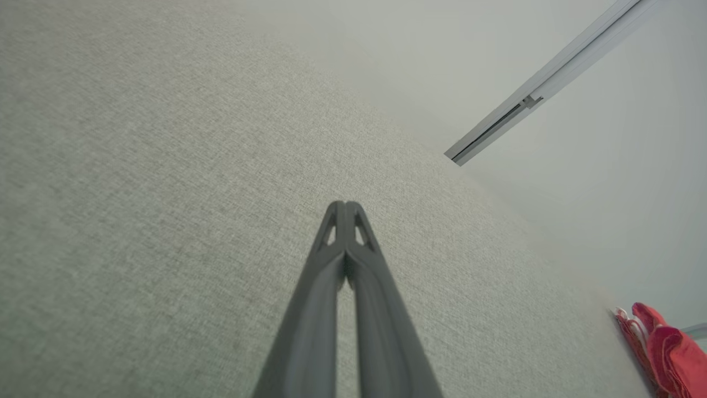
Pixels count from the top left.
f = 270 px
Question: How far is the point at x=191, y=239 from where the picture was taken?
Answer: About 13.6 cm

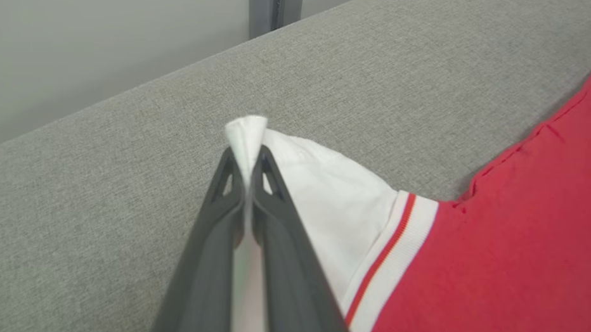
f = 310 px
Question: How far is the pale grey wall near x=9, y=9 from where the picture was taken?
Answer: About 32.9 cm

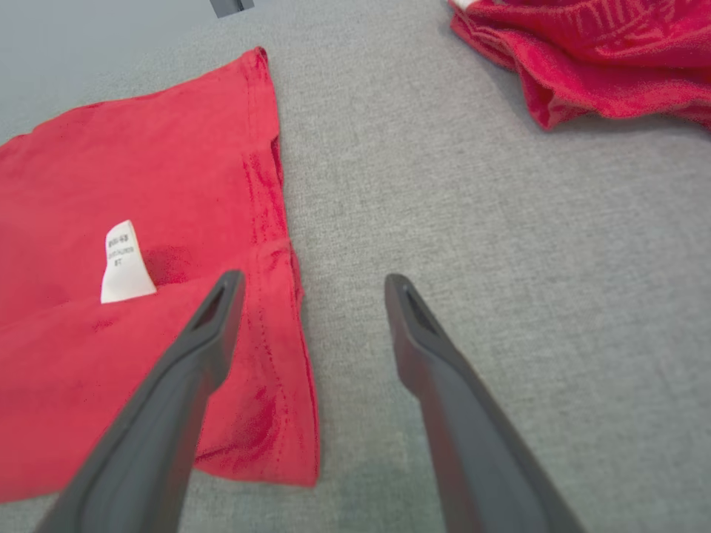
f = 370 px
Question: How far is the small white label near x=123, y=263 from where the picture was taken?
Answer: About 14.1 cm

